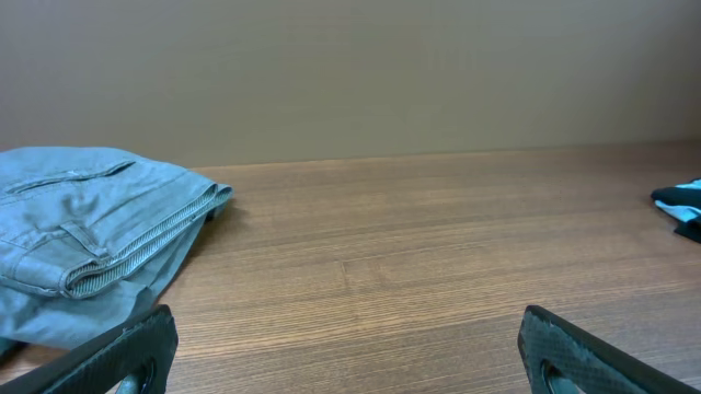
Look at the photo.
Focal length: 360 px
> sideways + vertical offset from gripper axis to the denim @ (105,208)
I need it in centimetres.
Left: 23.9 cm; down: 8.7 cm.
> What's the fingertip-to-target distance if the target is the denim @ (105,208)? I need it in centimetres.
Approx. 34.4 cm.
